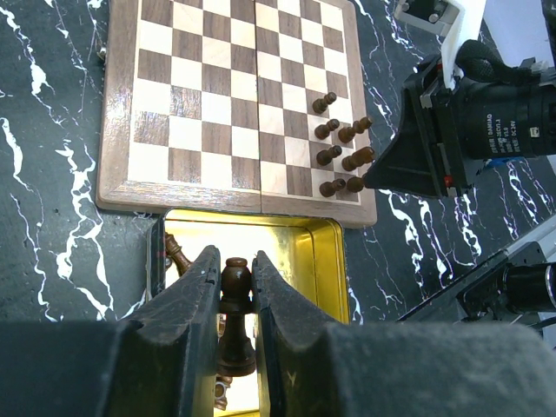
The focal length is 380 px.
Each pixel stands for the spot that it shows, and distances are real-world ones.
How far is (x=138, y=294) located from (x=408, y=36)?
0.518 meters

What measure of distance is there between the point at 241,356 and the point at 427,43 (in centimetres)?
59.8

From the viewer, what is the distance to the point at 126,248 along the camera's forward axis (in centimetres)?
30.6

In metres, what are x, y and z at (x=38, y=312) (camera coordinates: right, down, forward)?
(-0.180, 0.078, 0.265)

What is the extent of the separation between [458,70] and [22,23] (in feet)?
1.158

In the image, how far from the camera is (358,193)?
41.5 centimetres

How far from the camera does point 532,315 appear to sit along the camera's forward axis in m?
0.548

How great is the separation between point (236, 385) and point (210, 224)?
0.471 feet

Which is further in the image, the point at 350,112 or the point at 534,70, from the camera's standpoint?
the point at 350,112

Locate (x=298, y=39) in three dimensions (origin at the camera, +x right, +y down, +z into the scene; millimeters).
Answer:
(22, -189, 424)

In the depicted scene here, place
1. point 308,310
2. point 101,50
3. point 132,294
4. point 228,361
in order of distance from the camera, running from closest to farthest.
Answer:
point 308,310, point 228,361, point 132,294, point 101,50

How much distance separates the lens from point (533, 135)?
25.4cm

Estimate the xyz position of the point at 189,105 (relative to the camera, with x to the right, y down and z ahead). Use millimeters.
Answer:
(-81, -94, 339)

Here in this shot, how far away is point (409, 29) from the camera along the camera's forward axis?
0.574 metres

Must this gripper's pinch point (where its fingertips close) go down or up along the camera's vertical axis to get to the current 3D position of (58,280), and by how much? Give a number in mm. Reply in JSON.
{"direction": "down", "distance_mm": 37}

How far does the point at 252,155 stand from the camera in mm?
359

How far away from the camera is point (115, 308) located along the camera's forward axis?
0.292m

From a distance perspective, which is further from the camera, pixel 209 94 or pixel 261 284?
pixel 209 94

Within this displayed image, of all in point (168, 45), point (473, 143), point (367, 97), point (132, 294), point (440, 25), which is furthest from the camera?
point (367, 97)

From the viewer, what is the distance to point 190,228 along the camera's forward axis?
1.100 feet

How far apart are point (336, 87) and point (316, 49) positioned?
1.90 inches

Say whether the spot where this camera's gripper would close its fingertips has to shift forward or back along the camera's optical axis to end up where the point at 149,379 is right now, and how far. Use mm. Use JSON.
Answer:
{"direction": "back", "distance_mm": 105}

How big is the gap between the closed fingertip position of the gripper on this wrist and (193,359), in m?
0.091

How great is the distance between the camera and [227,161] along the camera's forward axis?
1.131 feet

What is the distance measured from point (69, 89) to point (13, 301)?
0.183 metres

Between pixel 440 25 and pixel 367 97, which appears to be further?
pixel 367 97

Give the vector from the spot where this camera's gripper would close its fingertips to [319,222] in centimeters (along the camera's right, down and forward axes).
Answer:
(5.5, -0.5, 21.6)
